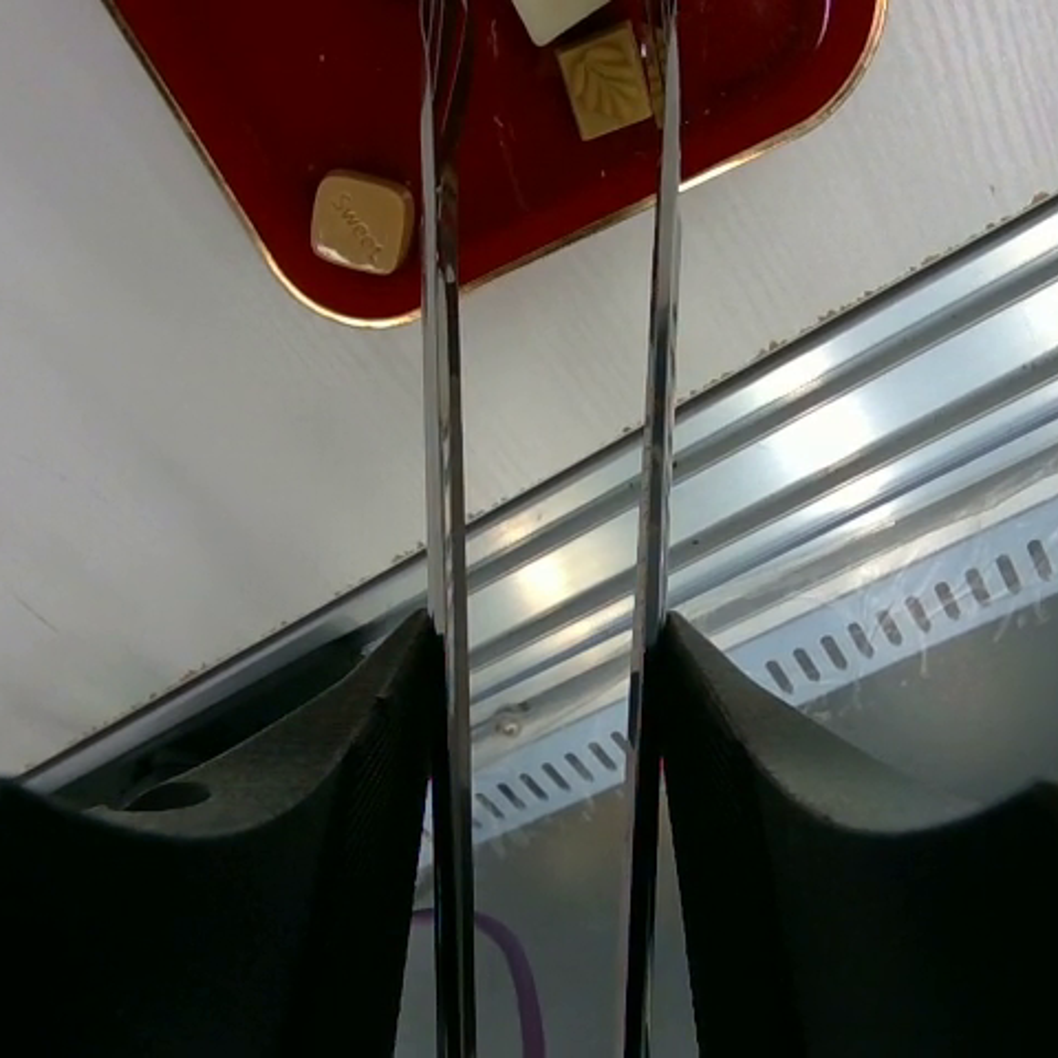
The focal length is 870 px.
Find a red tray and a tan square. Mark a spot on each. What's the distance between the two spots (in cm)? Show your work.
Red tray: at (289, 89), depth ≈ 22.6 cm
Tan square: at (602, 71), depth ≈ 20.9 cm
Offset across the image ≈ 8.2 cm
Depth offset = 22.6 - 20.9 = 1.7 cm
Straight-line distance = √(offset across the image² + depth offset²) = √(8.2² + 1.7²) = 8.4 cm
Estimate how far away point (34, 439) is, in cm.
28.2
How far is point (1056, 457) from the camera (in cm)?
27.7
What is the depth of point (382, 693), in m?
0.11
